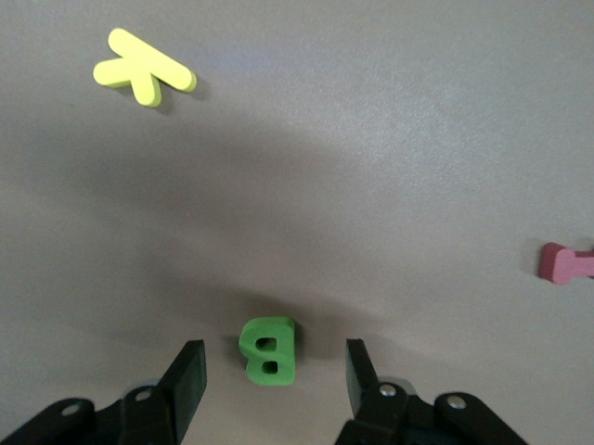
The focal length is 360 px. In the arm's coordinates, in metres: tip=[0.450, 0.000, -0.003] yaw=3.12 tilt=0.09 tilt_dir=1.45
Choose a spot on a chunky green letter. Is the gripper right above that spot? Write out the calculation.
Chunky green letter: at (266, 340)
Going straight down, the gripper lands at: (275, 354)
Gap right in the picture ≈ -0.004 m
Gap up in the picture ≈ 0.006 m
Picture right, in the arm's axes = (cos(yaw), sin(yaw)) = (cos(3.12), sin(3.12)) = (-1.000, 0.022)
Picture up, in the arm's axes = (-sin(yaw), cos(yaw)) = (-0.022, -1.000)
Move = gap right * picture right + gap up * picture up = -0.004 * (-1.000, 0.022) + 0.006 * (-0.022, -1.000) = (0.004, -0.006) m
Goal = tip + move = (0.450, 0.000) + (0.004, -0.006) = (0.454, -0.006) m
Length of the move = sqrt(0.004^2 + (-0.006)^2) = 0.007 m
Lined up (within 0.02 m)? 0.007 < 0.02, so yes
